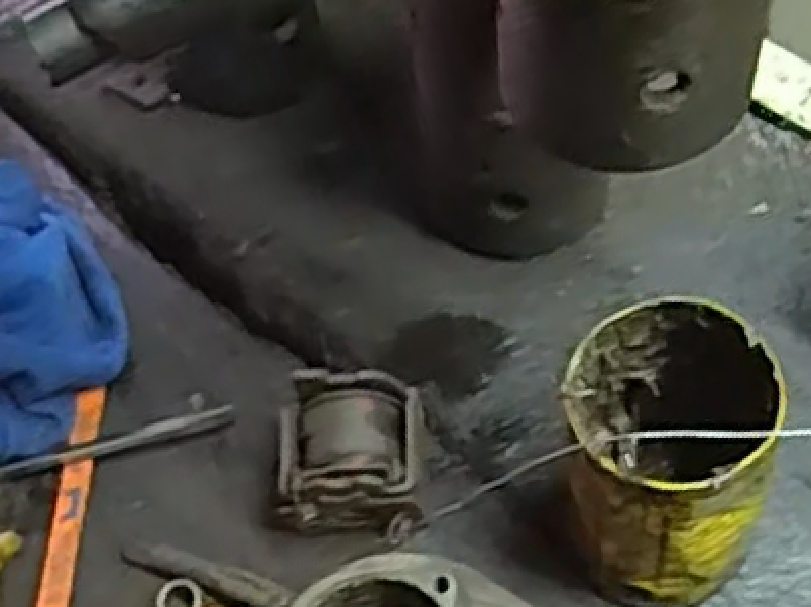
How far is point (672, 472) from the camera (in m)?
0.423
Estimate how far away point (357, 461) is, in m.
0.482
